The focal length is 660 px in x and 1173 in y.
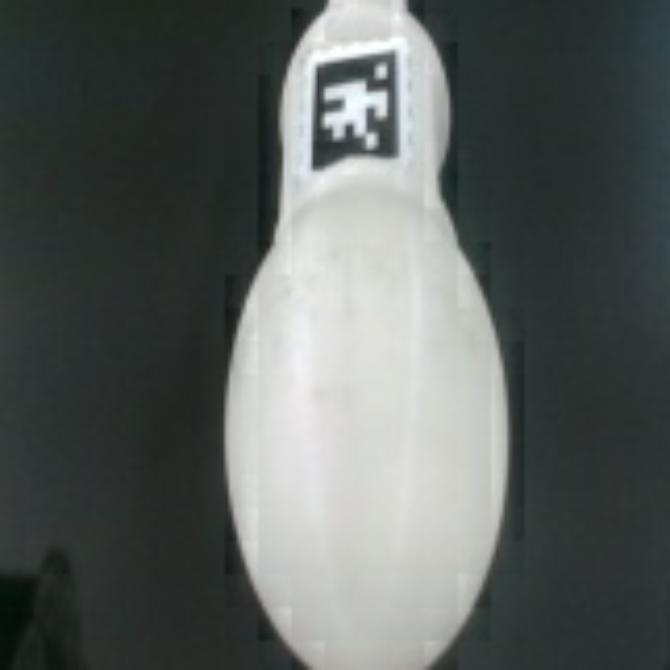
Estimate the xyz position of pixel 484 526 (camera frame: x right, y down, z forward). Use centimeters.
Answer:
(2.8, 2.0, 12.5)

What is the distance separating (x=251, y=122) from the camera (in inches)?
8.21

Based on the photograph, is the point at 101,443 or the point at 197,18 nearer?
the point at 101,443

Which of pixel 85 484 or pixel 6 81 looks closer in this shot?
pixel 85 484

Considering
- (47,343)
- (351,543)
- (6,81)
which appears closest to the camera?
(351,543)

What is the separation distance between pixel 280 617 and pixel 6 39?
0.544 ft

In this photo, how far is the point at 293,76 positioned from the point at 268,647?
0.081m

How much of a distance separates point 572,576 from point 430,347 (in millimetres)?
67

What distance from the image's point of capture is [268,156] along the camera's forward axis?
0.205 metres

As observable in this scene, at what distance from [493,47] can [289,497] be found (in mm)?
128

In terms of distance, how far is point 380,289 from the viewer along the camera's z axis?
0.412 ft

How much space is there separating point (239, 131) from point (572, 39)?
4.26 inches

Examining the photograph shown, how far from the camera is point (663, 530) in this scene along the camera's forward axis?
0.167 meters

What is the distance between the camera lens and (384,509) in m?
0.118

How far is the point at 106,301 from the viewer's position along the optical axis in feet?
0.635

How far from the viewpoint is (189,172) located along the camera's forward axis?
20.4 centimetres

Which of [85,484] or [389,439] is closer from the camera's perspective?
[389,439]

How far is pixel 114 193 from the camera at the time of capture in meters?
0.204

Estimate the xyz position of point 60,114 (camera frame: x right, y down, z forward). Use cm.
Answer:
(-9.0, -4.1, 21.3)

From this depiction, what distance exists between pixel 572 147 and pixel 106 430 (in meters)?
0.144

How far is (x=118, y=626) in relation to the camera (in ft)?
0.551

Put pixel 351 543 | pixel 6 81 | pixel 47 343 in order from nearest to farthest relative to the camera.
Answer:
pixel 351 543, pixel 47 343, pixel 6 81

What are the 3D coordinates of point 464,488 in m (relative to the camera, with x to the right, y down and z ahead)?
(0.024, 0.016, 0.122)
